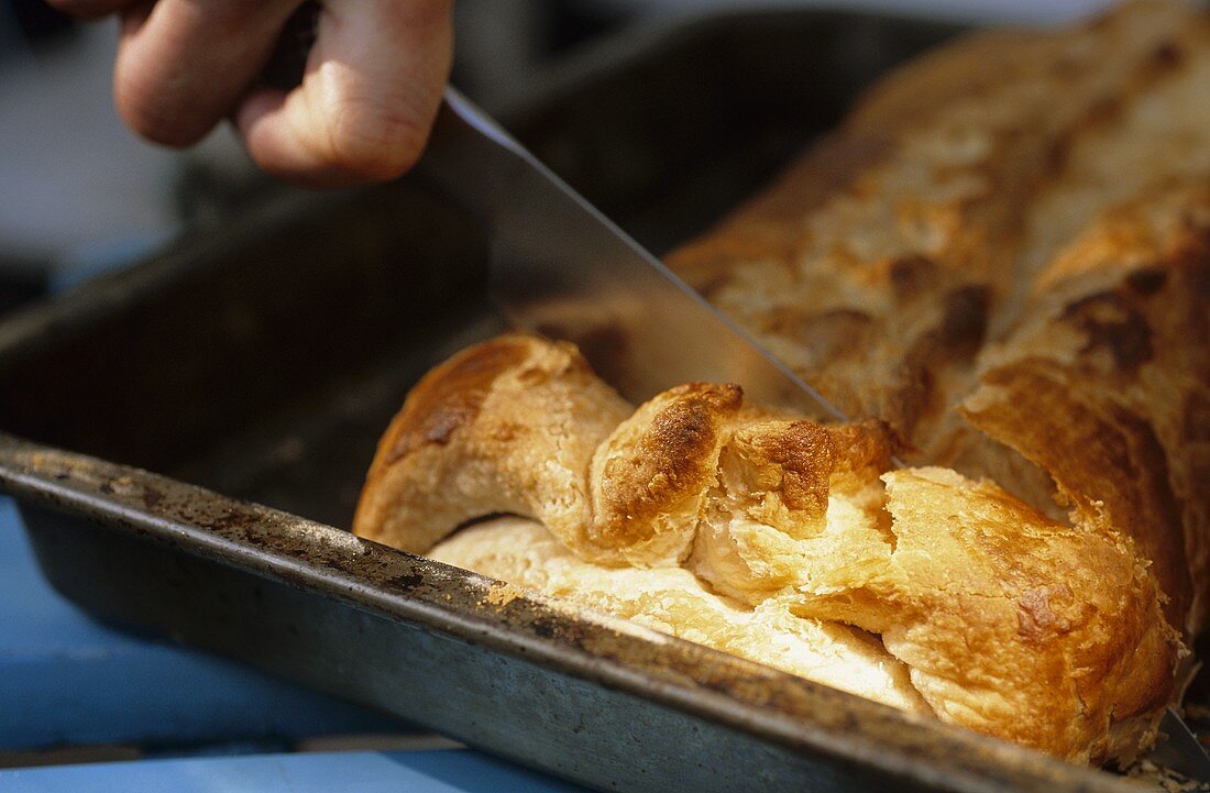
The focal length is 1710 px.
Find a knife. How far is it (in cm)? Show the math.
Location: (591, 274)
Edges: (431, 143), (842, 419)
Size in the image = √((842 - 431)² + (419 - 143)²) = 495 px
Real size ≈ 9.5 cm
Distance from the camera = focal length · real size / size in the image = 1710 · 9.5 / 495 = 32.8 cm
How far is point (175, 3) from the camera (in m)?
0.315
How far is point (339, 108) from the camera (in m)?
0.315
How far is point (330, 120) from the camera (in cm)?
31.6
